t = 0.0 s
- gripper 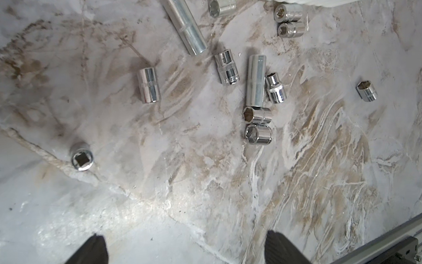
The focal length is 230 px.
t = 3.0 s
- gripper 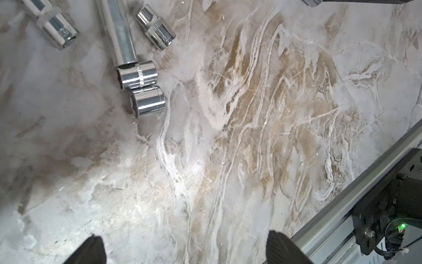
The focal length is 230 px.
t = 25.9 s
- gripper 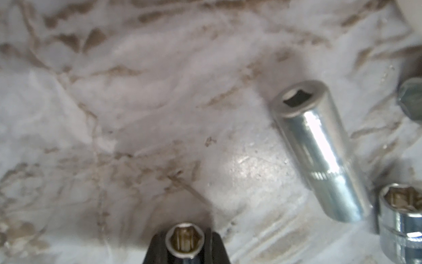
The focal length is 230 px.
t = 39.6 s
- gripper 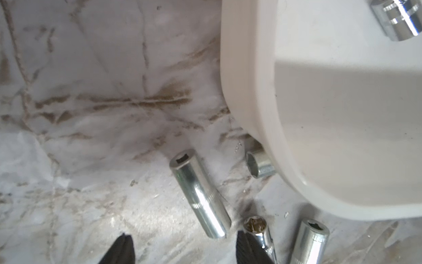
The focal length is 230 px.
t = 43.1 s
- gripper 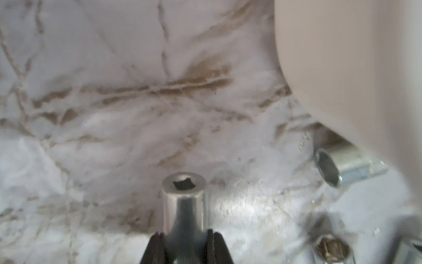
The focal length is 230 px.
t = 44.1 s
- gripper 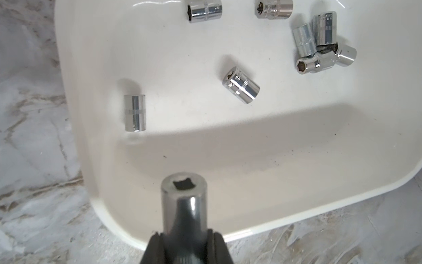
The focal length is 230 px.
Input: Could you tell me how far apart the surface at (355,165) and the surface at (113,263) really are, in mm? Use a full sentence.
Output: distance from the surface at (355,165) to the surface at (113,263) is roughly 207 millimeters
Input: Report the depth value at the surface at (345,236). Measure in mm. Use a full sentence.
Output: In camera coordinates, the surface at (345,236) has a depth of 262 millimeters.
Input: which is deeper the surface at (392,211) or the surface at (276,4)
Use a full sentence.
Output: In terms of distance to the camera, between the surface at (392,211) and the surface at (276,4) the larger belongs to the surface at (392,211).
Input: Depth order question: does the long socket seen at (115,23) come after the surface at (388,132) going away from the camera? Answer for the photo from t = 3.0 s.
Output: No
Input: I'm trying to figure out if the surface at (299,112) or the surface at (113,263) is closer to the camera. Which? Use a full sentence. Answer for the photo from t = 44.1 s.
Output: From the camera's viewpoint, the closer of the surface at (299,112) and the surface at (113,263) is the surface at (113,263).
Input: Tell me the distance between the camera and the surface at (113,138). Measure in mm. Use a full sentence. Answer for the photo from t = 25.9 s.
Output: The distance between the lens and the surface at (113,138) is 76 millimeters.
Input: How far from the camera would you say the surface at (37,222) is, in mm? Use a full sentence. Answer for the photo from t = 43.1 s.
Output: Seen from the camera, the surface at (37,222) lies at a depth of 96 millimeters.
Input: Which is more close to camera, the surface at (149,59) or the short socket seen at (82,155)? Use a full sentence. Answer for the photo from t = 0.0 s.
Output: Checking the surface at (149,59) against the short socket seen at (82,155), the one with less depth is the short socket seen at (82,155).
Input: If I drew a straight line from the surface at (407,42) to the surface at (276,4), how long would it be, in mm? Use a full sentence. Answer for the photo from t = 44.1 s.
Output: From the surface at (407,42) to the surface at (276,4) it is 96 millimeters.
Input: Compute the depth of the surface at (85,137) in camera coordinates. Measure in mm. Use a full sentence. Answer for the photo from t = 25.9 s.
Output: The distance from the camera to the surface at (85,137) is 74 millimeters.
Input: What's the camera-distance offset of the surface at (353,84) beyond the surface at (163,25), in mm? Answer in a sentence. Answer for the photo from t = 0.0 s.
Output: The depth of the surface at (353,84) minus the depth of the surface at (163,25) comes out to 158 millimeters.
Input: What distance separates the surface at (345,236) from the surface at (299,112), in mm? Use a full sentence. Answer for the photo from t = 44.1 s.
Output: The real-world distance between the surface at (345,236) and the surface at (299,112) is approximately 140 millimeters.
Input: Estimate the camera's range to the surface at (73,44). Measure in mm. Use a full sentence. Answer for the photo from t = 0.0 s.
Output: The distance from the camera to the surface at (73,44) is 147 millimeters.
